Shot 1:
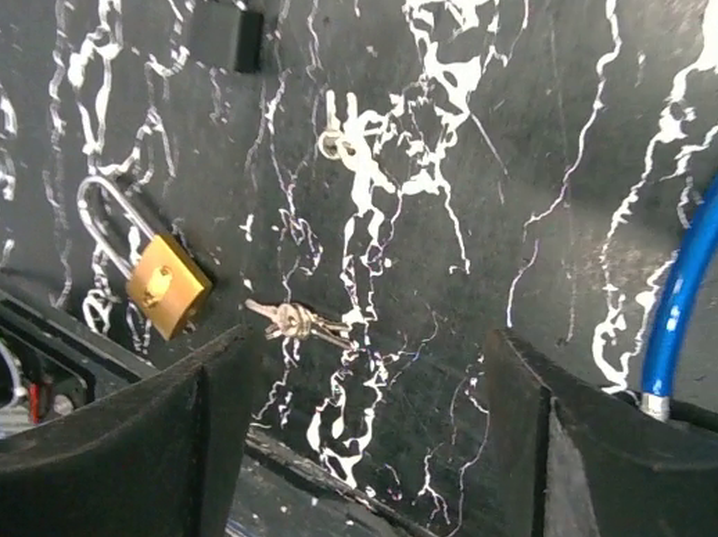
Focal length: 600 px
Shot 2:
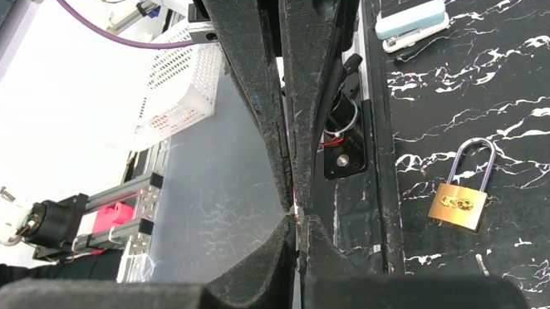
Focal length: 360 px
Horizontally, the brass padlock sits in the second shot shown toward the right.
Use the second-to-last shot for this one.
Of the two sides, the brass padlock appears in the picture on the left.
